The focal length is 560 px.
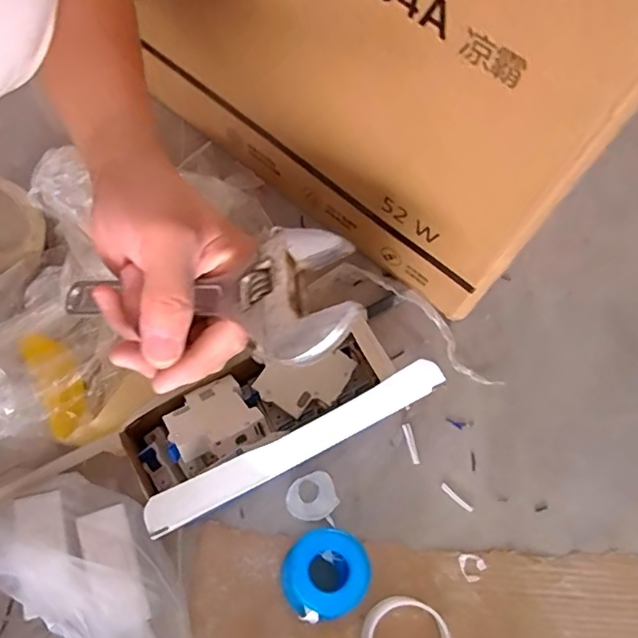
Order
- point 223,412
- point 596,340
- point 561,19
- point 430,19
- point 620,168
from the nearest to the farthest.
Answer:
1. point 561,19
2. point 430,19
3. point 223,412
4. point 596,340
5. point 620,168

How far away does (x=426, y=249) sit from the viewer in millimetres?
479

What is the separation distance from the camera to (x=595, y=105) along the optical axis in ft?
0.96

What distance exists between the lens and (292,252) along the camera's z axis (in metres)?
0.26

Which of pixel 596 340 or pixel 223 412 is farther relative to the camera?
pixel 596 340

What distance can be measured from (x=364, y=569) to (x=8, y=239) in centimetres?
42.9

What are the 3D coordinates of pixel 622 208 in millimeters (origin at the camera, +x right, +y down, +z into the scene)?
(298, -105, 587)

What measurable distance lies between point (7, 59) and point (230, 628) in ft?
1.36

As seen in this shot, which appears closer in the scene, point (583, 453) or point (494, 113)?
point (494, 113)

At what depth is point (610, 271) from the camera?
561 millimetres

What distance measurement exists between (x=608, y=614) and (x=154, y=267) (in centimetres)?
45.5

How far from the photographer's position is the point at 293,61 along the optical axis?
1.416 feet

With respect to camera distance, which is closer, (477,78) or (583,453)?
(477,78)

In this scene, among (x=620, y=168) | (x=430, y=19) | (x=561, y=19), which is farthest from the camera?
(x=620, y=168)

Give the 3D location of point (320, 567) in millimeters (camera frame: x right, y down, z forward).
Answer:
(0, 206, 442)

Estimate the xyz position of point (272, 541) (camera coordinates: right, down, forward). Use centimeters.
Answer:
(-4.0, 19.2, 45.7)

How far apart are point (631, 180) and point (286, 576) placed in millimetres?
509

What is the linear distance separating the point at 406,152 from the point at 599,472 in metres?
0.32

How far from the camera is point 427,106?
369mm

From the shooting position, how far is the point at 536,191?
35.6 centimetres

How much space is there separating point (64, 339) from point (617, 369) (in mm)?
507

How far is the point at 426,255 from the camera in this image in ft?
1.60

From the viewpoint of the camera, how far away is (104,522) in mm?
406
